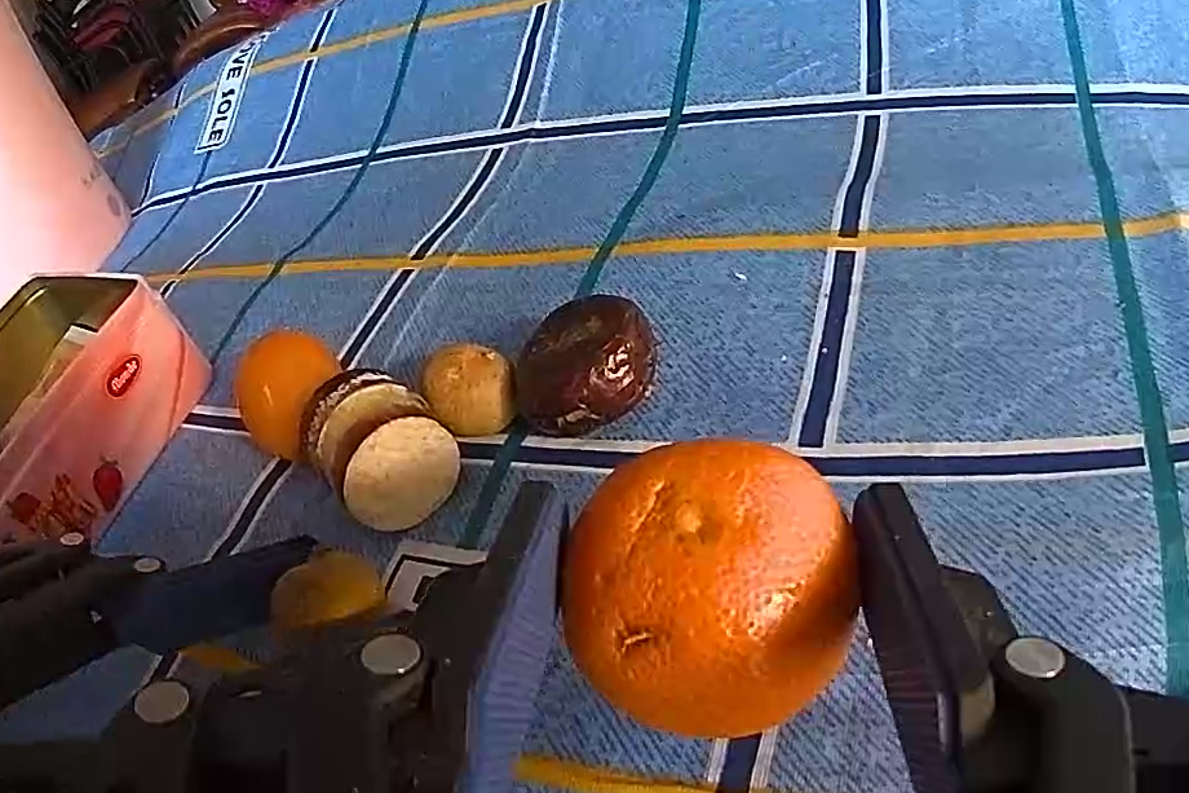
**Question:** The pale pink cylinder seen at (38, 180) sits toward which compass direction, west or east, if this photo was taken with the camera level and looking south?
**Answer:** east

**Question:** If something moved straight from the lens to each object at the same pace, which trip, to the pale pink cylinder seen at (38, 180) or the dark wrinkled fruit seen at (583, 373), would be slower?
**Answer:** the pale pink cylinder

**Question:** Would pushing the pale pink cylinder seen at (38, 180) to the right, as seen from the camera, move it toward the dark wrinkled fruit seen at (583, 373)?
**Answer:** yes

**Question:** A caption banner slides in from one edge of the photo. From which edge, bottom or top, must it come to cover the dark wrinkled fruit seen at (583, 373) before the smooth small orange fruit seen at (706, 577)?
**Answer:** top

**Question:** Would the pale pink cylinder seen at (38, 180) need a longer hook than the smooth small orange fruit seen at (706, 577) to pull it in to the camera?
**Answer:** yes

